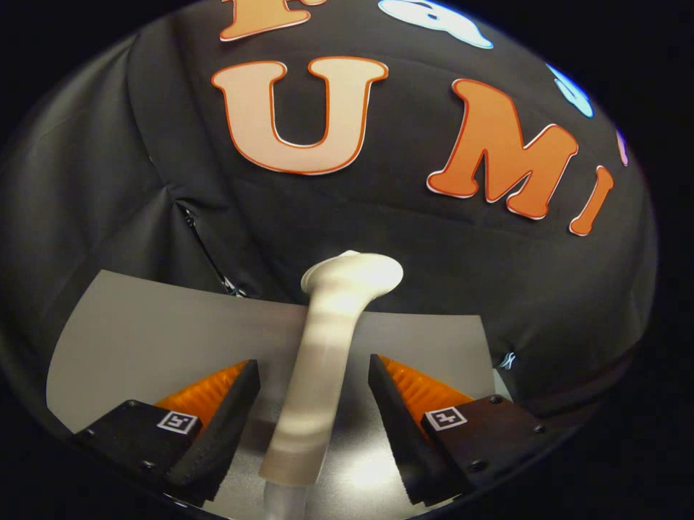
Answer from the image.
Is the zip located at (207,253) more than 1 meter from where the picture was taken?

No

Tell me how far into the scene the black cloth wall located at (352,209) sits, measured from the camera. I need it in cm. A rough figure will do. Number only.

51

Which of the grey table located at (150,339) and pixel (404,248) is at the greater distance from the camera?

pixel (404,248)

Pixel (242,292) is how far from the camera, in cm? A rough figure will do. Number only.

70

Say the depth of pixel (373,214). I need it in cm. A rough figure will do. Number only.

51

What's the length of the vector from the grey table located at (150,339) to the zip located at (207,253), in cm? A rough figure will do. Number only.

54

